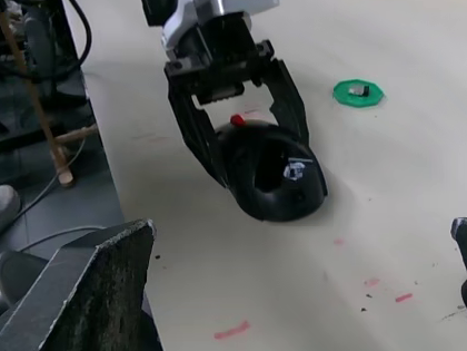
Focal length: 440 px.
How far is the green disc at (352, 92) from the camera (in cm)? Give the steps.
Real size ≈ 4.5 cm
Endpoints: (333, 88), (381, 98)
Size in pixels = √((381 - 333)² + (98 - 88)²) = 49 px
Depth = focal length × real size / size in pixels = 440 × 4.5 / 49 = 40.4 cm
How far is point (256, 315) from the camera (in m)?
0.244
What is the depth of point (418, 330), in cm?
23.1
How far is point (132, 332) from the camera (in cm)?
8.7
